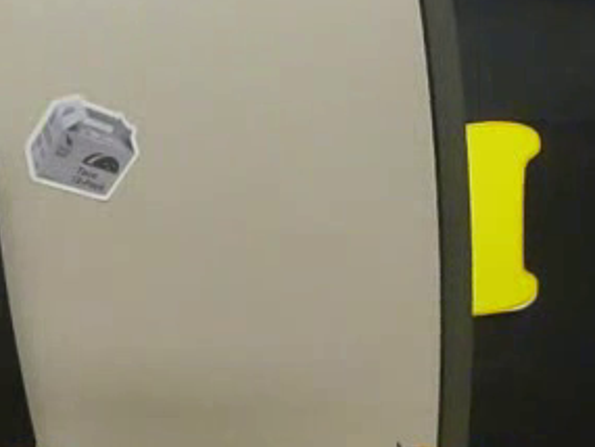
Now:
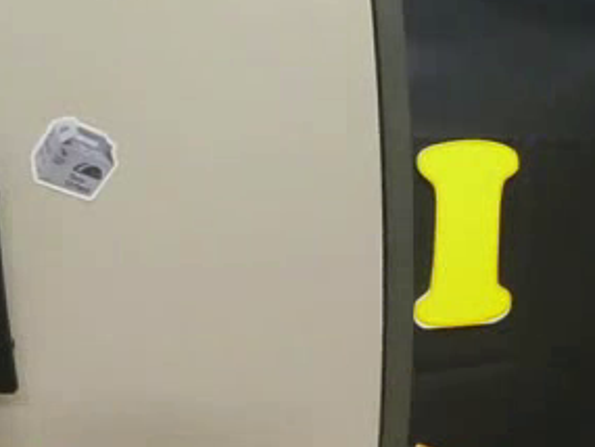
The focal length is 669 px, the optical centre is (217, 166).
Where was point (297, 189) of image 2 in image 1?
[341, 159]
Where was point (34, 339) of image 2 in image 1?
[43, 348]
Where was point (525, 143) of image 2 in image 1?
[545, 123]
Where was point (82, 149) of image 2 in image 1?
[92, 136]
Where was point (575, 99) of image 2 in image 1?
[593, 76]
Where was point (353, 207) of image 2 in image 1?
[405, 178]
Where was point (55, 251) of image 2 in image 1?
[64, 254]
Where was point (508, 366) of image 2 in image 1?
[537, 353]
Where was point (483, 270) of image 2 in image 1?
[510, 255]
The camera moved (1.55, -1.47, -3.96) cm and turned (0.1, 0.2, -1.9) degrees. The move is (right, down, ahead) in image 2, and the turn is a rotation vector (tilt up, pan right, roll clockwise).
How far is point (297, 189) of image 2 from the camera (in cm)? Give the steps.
In image 1: (341, 159)
Lens distortion: small
Corrected for the turn = (341, 159) rotated by (-0.1, -0.2, 1.9) degrees = (339, 164)
Parallax in x = 339 - 297 = 42 px
Pixels from centre = 339 - 217 = 122 px
Depth = (focal length × move right - pixels from centre × move ahead) / parallax = (669 × 1.55 - 122 × (-3.96)) / 42 = (1036.95 - (-483.12)) / 42 = 1520.07 / 42 = 36.2 cm
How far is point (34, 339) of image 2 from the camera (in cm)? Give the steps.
In image 1: (43, 348)
Lens distortion: too large to triangulate
Estimated depth ≈ 35.8 cm
